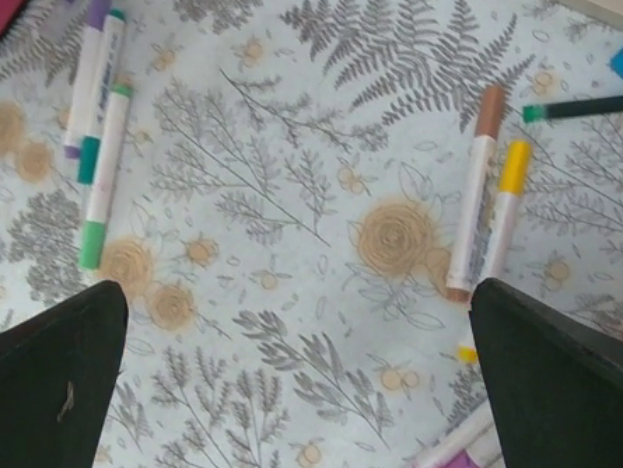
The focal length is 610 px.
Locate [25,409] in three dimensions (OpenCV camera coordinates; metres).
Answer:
(-0.045, 0.028, 0.096)

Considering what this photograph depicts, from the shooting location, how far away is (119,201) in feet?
1.29

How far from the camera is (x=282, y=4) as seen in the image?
39.1 centimetres

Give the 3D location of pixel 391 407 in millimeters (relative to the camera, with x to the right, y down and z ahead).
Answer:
(43, 94, 332)

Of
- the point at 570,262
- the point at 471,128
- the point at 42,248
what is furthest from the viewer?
the point at 42,248

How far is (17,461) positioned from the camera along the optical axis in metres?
0.09

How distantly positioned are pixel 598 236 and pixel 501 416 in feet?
0.74

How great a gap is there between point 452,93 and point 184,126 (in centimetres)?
17.0

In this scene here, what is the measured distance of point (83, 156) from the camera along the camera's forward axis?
39.4 centimetres

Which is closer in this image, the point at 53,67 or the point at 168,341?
the point at 168,341

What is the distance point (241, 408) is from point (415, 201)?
0.15 m

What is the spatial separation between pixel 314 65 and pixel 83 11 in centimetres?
18.1

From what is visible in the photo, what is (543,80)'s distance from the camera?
34.5 cm

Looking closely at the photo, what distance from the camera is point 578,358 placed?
9.4cm

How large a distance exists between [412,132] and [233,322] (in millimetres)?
154

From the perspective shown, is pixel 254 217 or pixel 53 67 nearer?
pixel 254 217

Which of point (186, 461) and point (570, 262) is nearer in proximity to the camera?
point (570, 262)

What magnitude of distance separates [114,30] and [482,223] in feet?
0.90

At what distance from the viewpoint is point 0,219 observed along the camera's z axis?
411 mm

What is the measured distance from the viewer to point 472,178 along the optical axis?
0.34 m

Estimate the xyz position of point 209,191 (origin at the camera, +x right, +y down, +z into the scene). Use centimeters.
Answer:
(-6.4, -2.7, 37.9)

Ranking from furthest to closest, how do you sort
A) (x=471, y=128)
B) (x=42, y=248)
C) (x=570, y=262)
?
(x=42, y=248) → (x=471, y=128) → (x=570, y=262)

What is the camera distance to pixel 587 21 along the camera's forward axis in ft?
1.13
